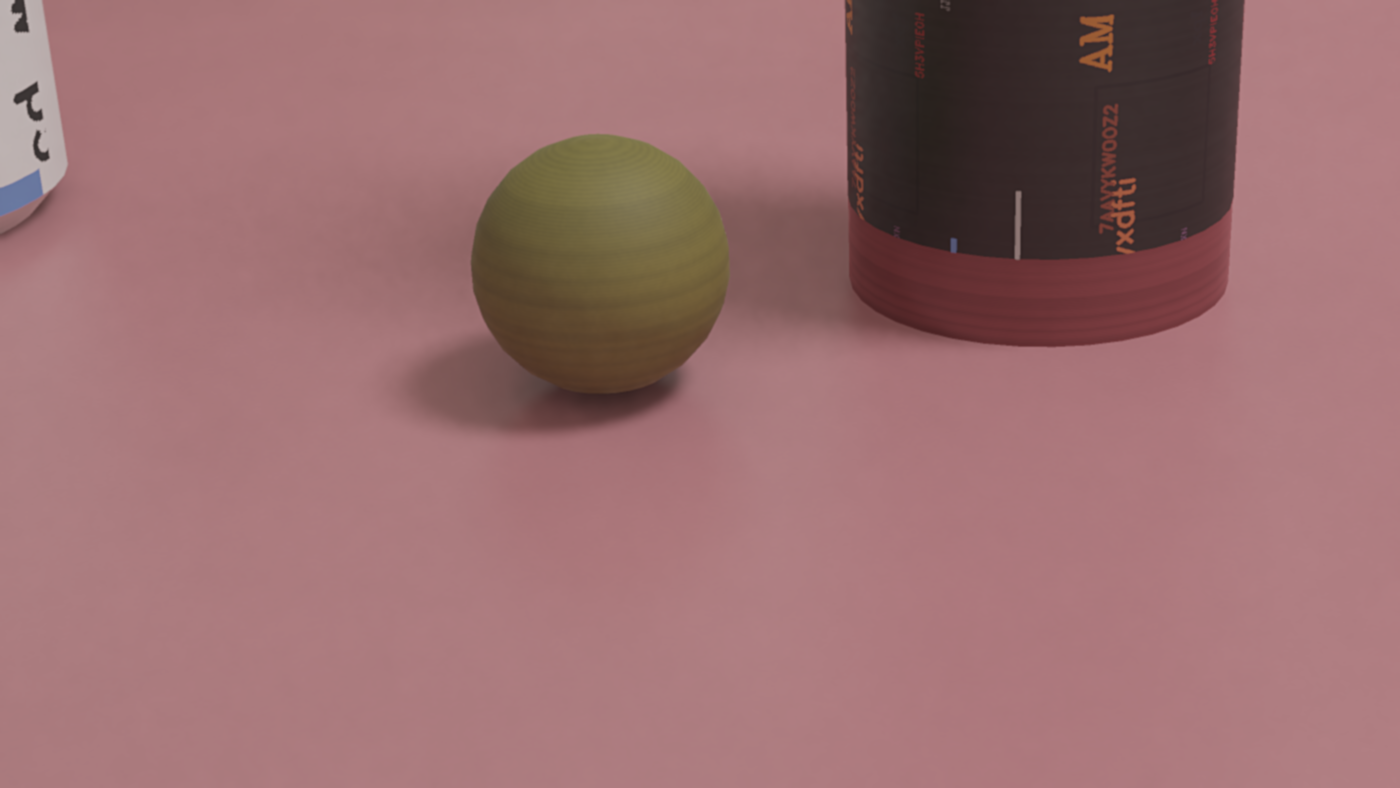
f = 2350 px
depth at the ball at x=600, y=263: 34.2 cm
pixel x=390, y=540 distance from viewpoint: 32.4 cm
pixel x=15, y=38 depth value: 43.2 cm
point-to-point distance pixel x=876, y=306–the ball at x=600, y=263: 6.6 cm
depth to pixel x=1003, y=56: 35.7 cm
